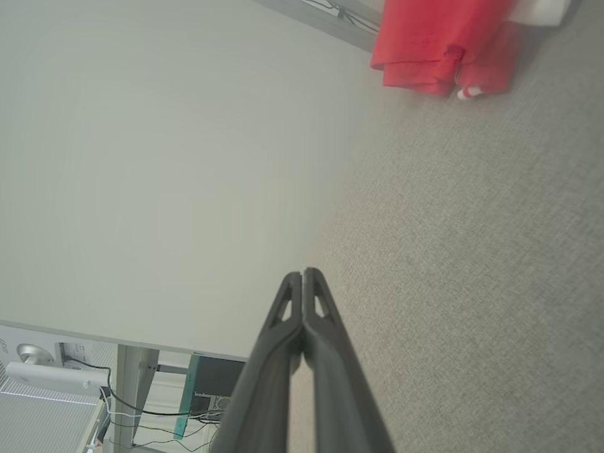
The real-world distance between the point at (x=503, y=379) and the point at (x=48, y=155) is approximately 87.6 cm.
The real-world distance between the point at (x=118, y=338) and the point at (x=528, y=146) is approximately 110.2 cm.
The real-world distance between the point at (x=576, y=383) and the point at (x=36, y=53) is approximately 88.0 cm.
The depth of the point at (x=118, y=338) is 93.0 cm.
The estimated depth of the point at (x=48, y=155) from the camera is 67.9 cm.
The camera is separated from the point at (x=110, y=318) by 89.1 cm.
